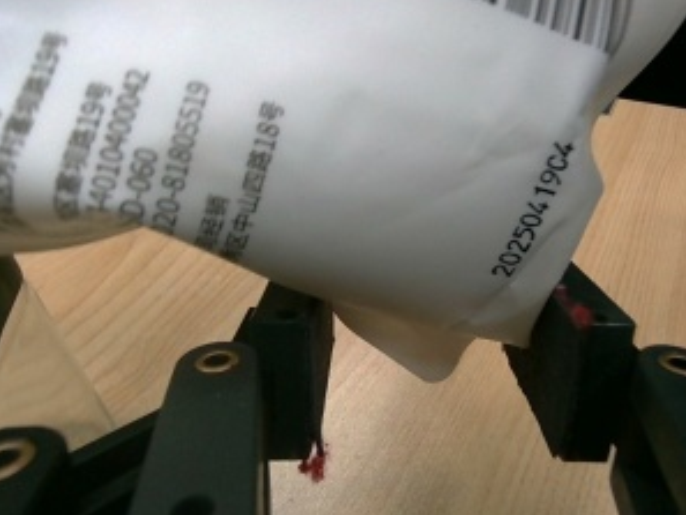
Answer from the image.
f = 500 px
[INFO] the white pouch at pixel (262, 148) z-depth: 53 mm.
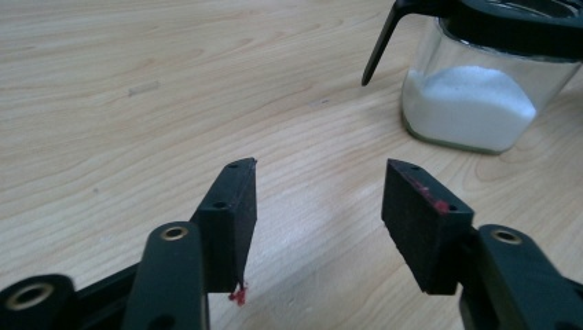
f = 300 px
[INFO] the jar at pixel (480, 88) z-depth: 166 mm.
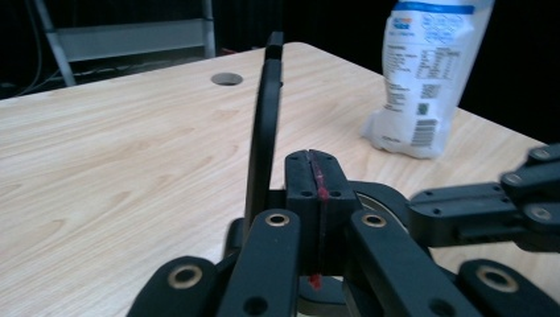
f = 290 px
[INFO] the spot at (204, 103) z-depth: 382 mm.
